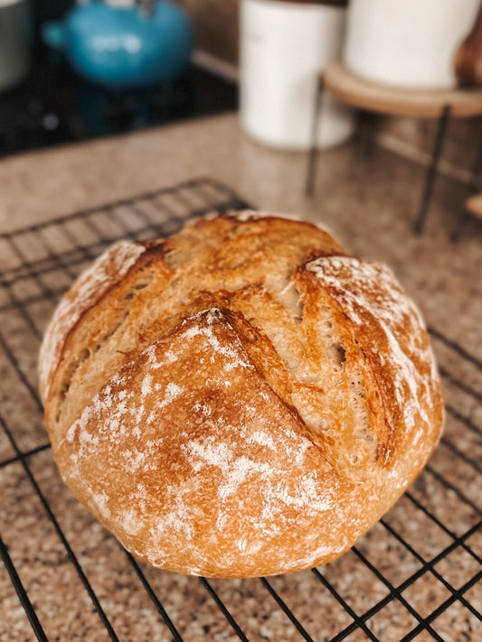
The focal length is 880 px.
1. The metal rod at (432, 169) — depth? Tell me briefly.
Looks like 753 millimeters.
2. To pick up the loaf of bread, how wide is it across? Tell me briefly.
Probably around 220 millimeters.
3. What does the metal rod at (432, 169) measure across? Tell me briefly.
I'd put it at 6 millimeters.
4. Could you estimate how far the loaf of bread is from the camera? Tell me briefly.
The depth is 467 millimeters.
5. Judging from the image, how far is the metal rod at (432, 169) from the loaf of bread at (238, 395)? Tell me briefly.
Around 371 millimeters, point to point.
